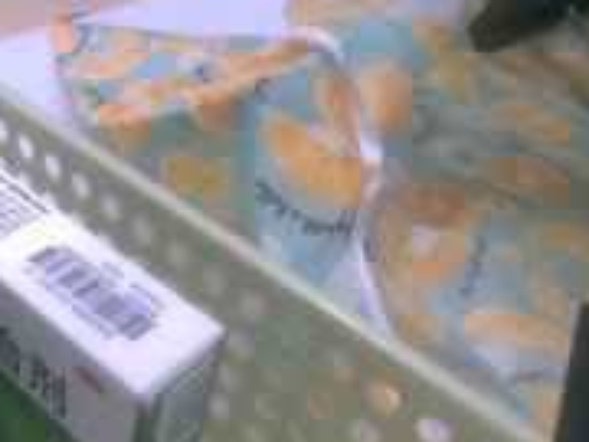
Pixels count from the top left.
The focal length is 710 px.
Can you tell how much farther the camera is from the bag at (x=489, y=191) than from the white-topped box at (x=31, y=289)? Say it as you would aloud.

twenty-one centimetres

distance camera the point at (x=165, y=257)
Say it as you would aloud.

twenty-two centimetres

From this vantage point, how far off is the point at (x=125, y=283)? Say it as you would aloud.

seventeen centimetres

